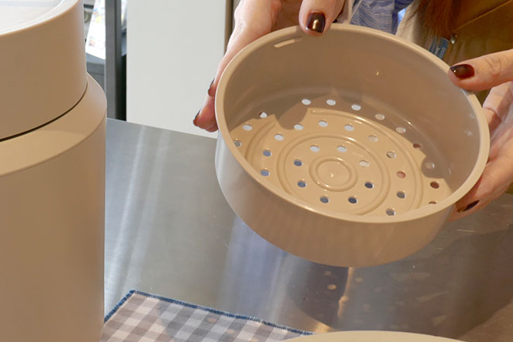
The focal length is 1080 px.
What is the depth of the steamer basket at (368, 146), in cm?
65.4
